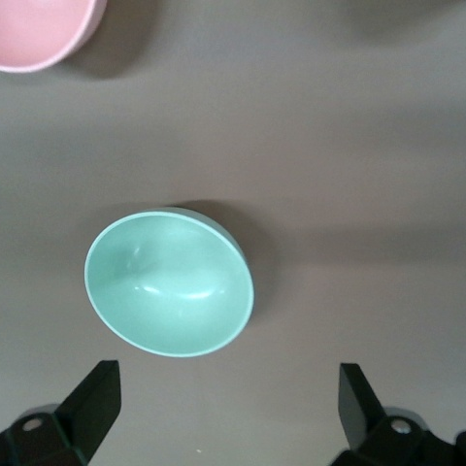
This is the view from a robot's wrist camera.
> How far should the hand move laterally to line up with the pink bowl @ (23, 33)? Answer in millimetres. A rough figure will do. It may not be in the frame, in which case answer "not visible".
left: 149 mm
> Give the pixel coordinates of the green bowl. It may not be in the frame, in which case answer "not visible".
(168, 282)
